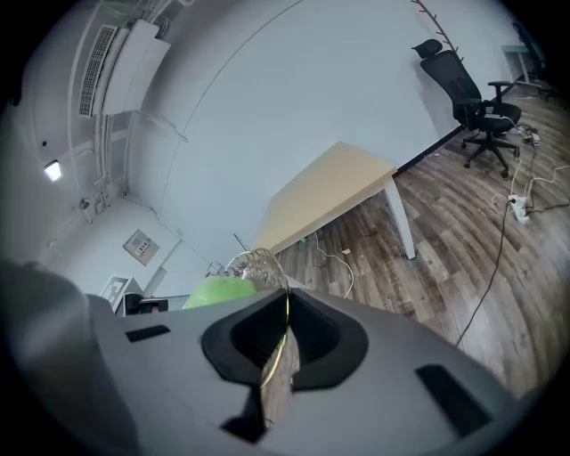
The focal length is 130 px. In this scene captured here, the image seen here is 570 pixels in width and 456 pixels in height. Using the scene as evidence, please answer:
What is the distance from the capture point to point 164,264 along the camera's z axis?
1902mm

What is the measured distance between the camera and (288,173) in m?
1.430

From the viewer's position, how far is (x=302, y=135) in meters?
1.162

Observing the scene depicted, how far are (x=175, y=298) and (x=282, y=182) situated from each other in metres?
2.430

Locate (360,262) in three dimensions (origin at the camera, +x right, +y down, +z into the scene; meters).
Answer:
(0.625, 0.306, 1.044)

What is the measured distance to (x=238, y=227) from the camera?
205.0cm

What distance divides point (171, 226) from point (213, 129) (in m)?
2.160

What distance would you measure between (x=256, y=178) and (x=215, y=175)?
0.548m

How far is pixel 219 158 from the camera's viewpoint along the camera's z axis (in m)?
1.378

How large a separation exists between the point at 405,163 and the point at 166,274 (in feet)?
12.791

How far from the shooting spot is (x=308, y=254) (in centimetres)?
159.8

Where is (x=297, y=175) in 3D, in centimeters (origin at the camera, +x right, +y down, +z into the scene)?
(11.6, -52.7, 134.9)

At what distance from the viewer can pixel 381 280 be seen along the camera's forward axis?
0.816 meters

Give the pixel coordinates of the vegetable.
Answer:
(221,292)

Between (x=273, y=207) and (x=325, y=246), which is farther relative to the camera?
(x=325, y=246)

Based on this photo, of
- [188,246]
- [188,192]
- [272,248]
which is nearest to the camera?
[272,248]

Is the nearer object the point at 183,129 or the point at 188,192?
the point at 183,129

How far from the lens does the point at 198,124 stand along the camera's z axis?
1.116 m
